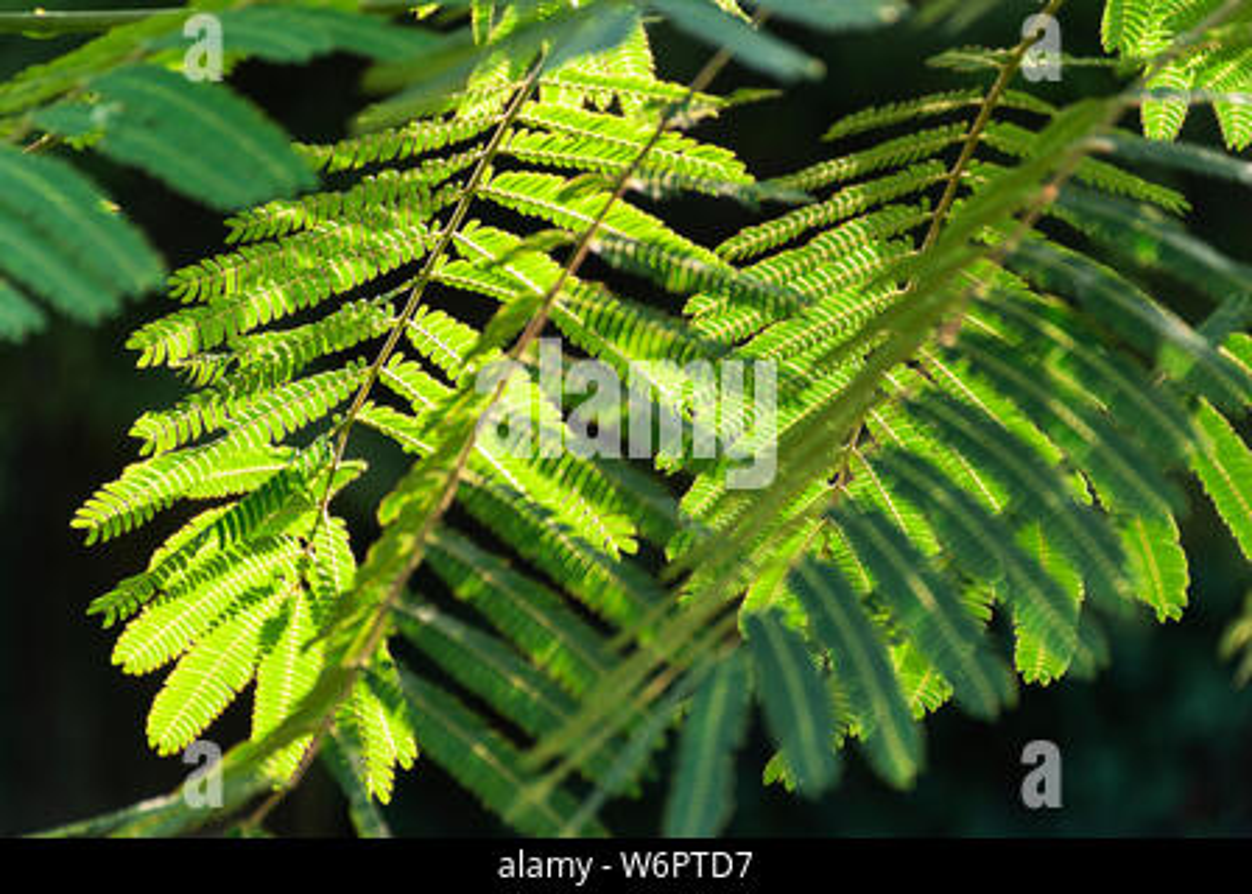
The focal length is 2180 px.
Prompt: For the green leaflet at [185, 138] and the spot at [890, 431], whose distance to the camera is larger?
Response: The spot at [890, 431]

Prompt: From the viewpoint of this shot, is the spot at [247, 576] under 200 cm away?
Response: Yes

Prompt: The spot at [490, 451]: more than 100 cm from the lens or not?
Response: No

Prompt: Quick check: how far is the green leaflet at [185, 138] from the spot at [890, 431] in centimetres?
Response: 30.9 cm

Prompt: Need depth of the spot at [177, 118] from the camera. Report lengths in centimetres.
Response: 73.9 cm

